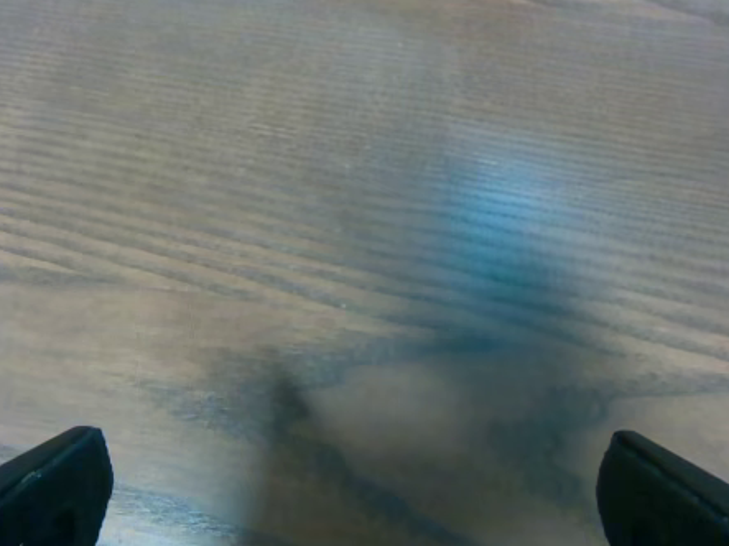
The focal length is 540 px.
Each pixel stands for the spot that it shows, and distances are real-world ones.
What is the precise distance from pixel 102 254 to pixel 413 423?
0.13 metres

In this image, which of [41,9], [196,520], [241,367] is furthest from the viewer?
[41,9]

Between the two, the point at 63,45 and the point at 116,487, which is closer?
the point at 116,487

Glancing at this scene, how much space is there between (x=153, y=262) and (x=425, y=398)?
0.373 ft

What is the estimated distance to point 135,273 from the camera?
201 millimetres

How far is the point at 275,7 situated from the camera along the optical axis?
0.26 m

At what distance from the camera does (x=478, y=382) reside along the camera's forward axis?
18.7 centimetres

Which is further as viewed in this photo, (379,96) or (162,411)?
(379,96)

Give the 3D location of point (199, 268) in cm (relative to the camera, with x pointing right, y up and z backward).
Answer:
(-6.3, 0.2, -20.2)

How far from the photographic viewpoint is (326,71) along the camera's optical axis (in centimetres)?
24.6

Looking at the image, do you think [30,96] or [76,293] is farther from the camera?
[30,96]

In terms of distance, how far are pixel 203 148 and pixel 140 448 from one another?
122 mm

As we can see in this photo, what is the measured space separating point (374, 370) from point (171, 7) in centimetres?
20.8

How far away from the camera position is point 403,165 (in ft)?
0.74

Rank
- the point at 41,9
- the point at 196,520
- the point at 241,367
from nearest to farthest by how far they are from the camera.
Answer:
1. the point at 196,520
2. the point at 241,367
3. the point at 41,9

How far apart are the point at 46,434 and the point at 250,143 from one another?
0.441 ft

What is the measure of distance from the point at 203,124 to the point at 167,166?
2.6 cm

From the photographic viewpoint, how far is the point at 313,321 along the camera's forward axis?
0.639ft

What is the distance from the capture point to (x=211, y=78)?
24.2cm

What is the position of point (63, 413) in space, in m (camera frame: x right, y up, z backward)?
(-0.103, -0.048, -0.179)

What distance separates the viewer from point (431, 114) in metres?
0.24

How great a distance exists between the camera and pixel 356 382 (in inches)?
7.32

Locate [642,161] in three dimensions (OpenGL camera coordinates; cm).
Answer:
(11.8, 4.7, -22.8)
